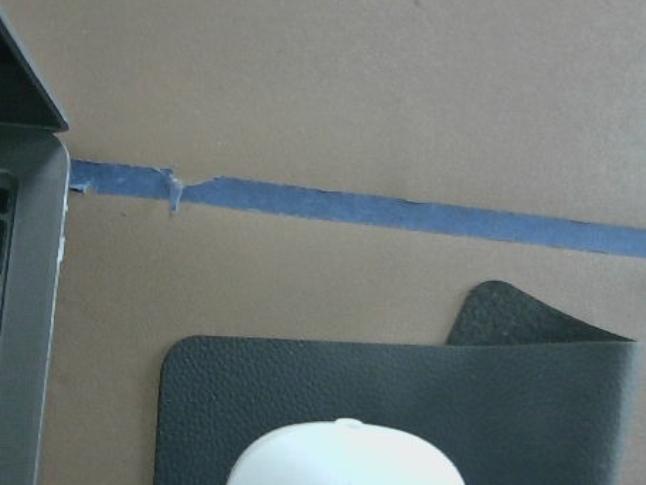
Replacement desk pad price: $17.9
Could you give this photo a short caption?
A strip of blue tape crosses a brown surface above a dark textured mat with a folded corner.
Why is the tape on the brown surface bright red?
The tape isn't red; it's blue.
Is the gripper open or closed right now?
Can't tell from this view
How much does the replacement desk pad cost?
The replacement desk pad costs $17.9.
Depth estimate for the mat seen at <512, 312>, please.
Roughly 216 millimetres.
